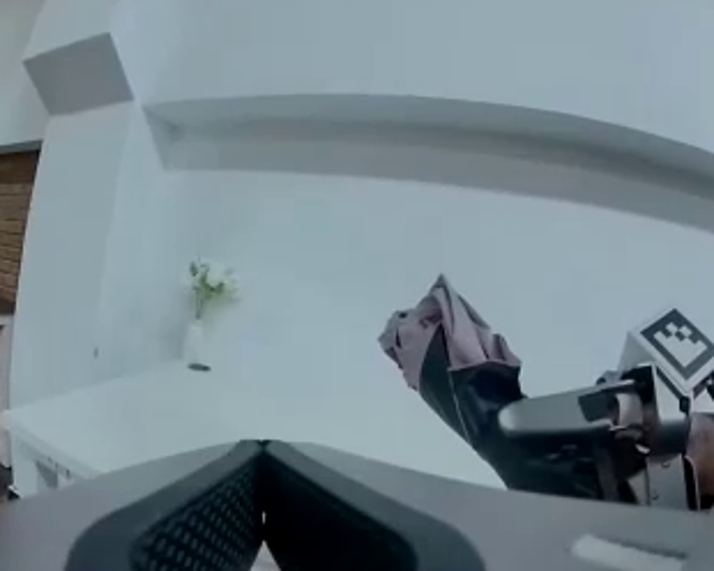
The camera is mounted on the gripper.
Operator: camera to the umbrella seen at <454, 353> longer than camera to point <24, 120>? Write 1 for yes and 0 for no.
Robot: 0
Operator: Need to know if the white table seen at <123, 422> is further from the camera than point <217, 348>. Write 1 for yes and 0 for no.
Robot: 0
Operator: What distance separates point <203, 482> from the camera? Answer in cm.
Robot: 7.5
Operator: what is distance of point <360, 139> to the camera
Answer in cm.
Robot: 90.1
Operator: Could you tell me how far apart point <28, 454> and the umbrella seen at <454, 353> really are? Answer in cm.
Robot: 59.0
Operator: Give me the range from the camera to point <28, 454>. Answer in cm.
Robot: 34.2
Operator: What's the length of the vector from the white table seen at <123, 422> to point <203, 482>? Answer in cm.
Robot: 53.3
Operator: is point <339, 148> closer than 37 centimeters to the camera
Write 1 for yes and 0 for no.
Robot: 0
